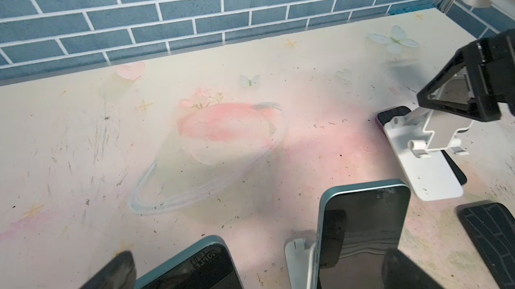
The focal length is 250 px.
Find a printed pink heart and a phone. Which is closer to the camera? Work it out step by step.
Printed pink heart: at (130, 72), depth ≈ 48.8 cm
Phone: at (364, 210), depth ≈ 18.8 cm
Comparison: 18.8 < 48.8
Answer: phone
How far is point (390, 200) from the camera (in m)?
0.188
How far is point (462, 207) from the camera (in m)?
0.363
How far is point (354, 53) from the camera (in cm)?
56.4
